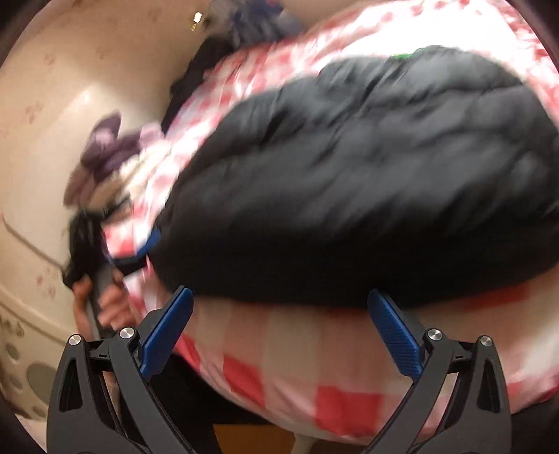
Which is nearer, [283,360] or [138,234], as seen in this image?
[283,360]

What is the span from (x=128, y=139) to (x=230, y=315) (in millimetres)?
632

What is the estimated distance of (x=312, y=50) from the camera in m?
0.53

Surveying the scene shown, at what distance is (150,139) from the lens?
2.125ft

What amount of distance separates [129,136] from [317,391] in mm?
755

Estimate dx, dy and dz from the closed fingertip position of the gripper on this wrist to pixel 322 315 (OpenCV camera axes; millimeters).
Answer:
(33, 32, 28)

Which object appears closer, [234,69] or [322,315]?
[322,315]

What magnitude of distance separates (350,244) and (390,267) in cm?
2.6

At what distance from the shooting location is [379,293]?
0.10m

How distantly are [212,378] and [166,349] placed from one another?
183 millimetres

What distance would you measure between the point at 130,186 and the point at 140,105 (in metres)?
0.70

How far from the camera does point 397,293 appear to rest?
4.29 inches

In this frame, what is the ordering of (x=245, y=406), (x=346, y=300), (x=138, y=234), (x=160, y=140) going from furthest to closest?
(x=160, y=140)
(x=138, y=234)
(x=245, y=406)
(x=346, y=300)

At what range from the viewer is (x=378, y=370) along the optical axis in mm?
113

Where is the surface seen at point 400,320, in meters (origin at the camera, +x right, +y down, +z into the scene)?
(0.054, 0.041, 0.079)

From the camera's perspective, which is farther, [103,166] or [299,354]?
[103,166]

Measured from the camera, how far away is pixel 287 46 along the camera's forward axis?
0.66 m

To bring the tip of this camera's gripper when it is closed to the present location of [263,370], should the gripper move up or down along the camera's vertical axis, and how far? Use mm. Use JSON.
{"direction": "down", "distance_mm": 93}

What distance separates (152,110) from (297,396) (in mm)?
1267

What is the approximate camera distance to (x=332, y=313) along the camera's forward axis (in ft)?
0.50

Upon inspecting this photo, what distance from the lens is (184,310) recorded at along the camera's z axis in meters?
0.10

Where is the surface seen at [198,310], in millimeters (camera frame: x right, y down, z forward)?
(-104, 107, 251)

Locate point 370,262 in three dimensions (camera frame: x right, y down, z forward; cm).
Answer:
(5.1, 1.9, 11.1)

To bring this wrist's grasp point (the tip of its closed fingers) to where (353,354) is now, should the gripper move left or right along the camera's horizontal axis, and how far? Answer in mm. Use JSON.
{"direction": "right", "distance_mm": 52}

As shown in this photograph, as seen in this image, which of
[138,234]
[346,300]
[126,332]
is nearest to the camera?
[126,332]

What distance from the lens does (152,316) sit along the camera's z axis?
0.271 feet

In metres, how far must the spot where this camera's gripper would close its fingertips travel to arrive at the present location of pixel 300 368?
0.08
